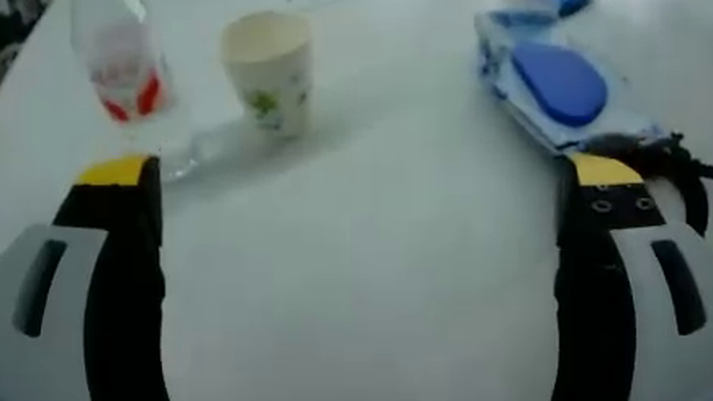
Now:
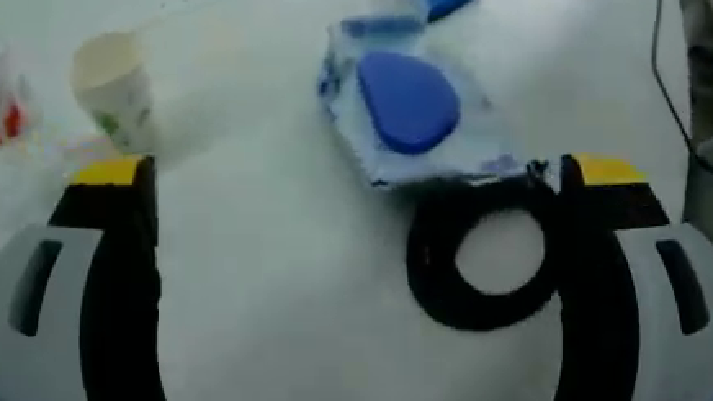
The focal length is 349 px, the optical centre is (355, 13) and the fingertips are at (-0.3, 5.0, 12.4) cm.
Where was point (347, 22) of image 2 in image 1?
[493, 14]
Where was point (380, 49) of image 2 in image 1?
[524, 39]
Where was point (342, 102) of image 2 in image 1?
[505, 82]
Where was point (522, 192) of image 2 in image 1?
[665, 157]
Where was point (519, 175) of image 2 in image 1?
[664, 140]
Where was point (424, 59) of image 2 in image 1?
[566, 47]
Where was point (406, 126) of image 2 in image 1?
[569, 101]
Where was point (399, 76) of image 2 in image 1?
[550, 60]
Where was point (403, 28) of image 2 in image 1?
[539, 22]
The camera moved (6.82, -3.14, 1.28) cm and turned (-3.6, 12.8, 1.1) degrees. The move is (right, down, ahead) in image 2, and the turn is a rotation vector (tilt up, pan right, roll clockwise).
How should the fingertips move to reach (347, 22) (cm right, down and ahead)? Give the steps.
Match in image 1: (493, 14)
Lens distortion: too large to triangulate
Depth ≈ 32.9 cm
Right of the camera = (x − centre x) × depth ÷ focal length = (347 − 355) × 32.9 ÷ 349 = -0.8 cm
Down from the camera = (y − centre y) × depth ÷ focal length = (22 − 13) × 32.9 ÷ 349 = 0.8 cm
Offset = (right, down, depth) − fingertips = (-0.8, 0.8, 32.9) − (-0.3, 5.0, 12.4) = (-0.5, -4.2, 20.5) cm
Between the fingers? no
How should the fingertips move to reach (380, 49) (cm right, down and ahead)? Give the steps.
Match in image 1: (524, 39)
Lens distortion: too large to triangulate
Depth ≈ 31.5 cm
Right of the camera = (x − centre x) × depth ÷ focal length = (380 − 355) × 31.5 ÷ 349 = 2.3 cm
Down from the camera = (y − centre y) × depth ÷ focal length = (49 − 13) × 31.5 ÷ 349 = 3.2 cm
Offset = (right, down, depth) − fingertips = (2.3, 3.2, 31.5) − (-0.3, 5.0, 12.4) = (2.6, -1.8, 19.1) cm
Between the fingers? no
